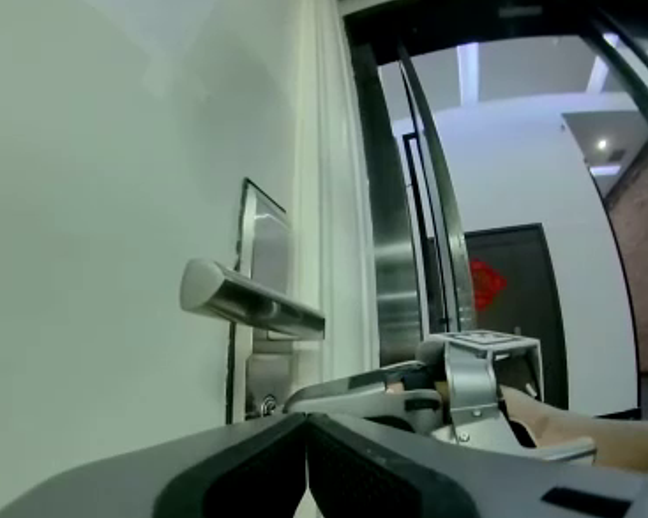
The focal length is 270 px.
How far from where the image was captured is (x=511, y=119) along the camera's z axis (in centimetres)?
318.4

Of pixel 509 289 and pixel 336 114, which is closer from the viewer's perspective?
pixel 336 114

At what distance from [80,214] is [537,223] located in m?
3.894

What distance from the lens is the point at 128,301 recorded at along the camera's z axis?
0.394ft

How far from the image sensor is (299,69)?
1.340ft

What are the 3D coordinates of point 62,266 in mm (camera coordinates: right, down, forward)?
(-120, 0, 91)

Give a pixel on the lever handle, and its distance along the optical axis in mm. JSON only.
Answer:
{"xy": [248, 303], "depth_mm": 108}

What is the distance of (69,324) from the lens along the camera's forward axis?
89 millimetres

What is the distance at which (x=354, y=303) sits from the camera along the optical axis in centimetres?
32.7

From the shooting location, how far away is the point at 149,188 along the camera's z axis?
143 mm

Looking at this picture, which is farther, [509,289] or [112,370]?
[509,289]

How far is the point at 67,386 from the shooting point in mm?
81

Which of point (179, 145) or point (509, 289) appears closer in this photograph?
point (179, 145)

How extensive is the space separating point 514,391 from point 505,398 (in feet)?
0.040

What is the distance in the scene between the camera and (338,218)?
13.37 inches

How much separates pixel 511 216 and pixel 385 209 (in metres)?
3.057

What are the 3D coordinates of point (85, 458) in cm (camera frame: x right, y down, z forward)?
(-11.2, 9.3, 7.6)

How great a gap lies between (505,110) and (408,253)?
404.7cm
